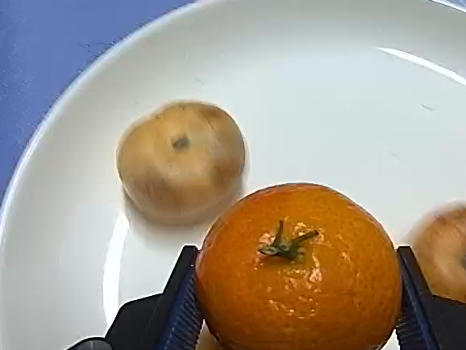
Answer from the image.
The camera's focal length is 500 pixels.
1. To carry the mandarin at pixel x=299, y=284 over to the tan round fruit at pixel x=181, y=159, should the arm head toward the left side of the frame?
yes
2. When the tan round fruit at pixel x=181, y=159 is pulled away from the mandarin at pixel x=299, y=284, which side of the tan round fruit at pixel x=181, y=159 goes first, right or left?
left
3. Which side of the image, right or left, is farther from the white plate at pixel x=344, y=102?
left
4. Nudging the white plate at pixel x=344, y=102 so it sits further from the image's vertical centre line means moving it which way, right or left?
right
